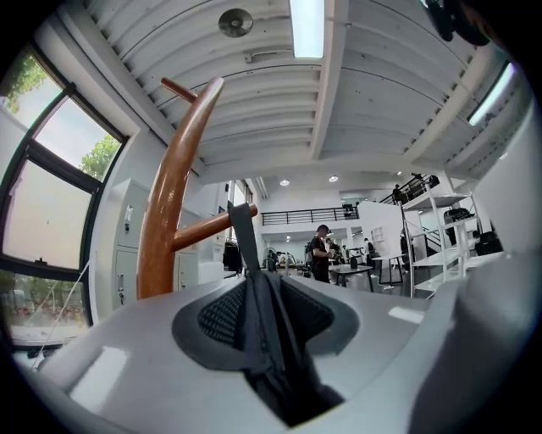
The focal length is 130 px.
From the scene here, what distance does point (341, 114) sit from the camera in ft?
3.97

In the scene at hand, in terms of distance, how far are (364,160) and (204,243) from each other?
9.202 feet

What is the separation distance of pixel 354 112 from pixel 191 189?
2.55 m

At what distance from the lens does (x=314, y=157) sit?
1724 mm

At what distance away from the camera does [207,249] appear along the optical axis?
66.30 inches

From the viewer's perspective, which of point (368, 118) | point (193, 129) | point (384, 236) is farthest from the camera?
point (384, 236)

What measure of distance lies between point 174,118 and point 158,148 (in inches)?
16.53

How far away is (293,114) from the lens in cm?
128.6

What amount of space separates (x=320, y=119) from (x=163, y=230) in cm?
164.7

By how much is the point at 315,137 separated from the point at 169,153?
178.1 centimetres

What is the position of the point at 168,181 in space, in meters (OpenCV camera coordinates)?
(-0.100, -0.034, 0.107)

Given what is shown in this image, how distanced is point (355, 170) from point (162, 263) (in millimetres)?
2526

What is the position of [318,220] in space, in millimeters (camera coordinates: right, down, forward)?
(2448, 255, 6082)

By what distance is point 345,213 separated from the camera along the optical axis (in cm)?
596.1

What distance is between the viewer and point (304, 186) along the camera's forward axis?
629.8 centimetres

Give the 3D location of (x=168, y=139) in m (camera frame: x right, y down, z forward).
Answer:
(-1.250, -0.952, 1.211)

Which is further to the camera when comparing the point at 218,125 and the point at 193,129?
the point at 218,125

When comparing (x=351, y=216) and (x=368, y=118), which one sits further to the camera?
(x=351, y=216)

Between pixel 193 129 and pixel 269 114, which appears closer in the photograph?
pixel 193 129

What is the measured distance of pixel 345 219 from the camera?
232.98 inches

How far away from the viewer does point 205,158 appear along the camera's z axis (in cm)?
189.9

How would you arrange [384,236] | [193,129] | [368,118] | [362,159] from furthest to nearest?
[384,236]
[362,159]
[368,118]
[193,129]

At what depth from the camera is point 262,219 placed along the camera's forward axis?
6.58 m
